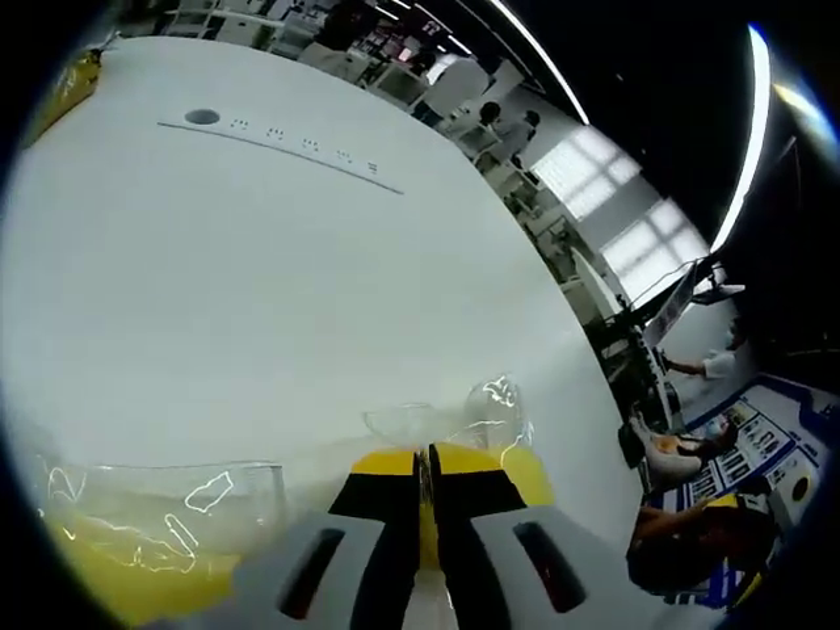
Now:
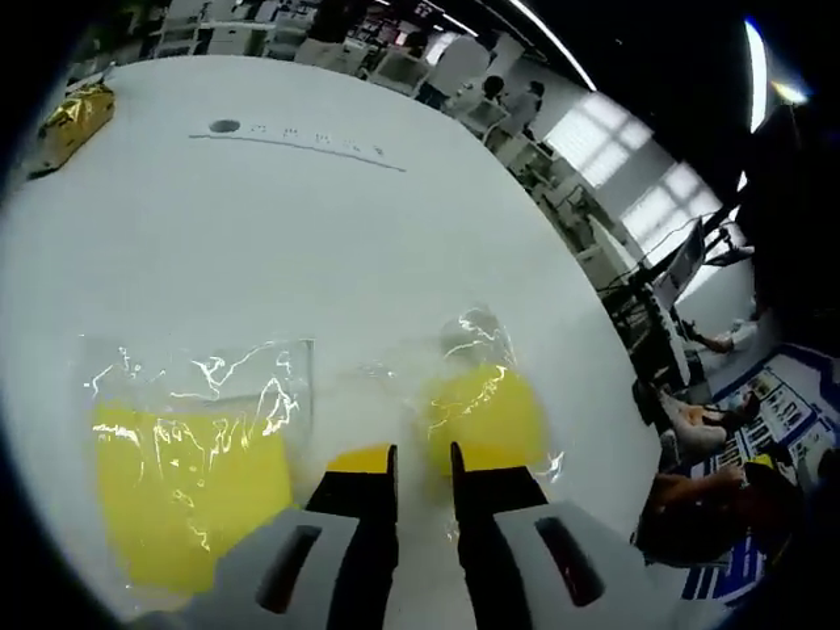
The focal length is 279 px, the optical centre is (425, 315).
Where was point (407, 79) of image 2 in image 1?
[404, 95]
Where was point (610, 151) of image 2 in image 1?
[597, 184]
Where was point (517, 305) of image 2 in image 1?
[515, 356]
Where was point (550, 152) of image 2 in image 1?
[536, 182]
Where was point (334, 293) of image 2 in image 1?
[309, 350]
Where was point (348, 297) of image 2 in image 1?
[327, 356]
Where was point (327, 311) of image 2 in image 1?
[300, 376]
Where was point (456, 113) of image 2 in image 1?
[450, 135]
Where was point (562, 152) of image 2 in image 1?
[548, 183]
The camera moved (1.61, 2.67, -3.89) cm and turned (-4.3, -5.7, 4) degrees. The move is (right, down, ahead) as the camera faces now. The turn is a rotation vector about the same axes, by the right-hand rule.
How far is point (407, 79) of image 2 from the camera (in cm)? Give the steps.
Same point in image 1: (404, 95)
Lens distortion: too large to triangulate
Depth by eye ≈ 181.9 cm
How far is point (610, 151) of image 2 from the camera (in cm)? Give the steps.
Same point in image 1: (597, 184)
Lens distortion: too large to triangulate
Depth by eye ≈ 335.5 cm
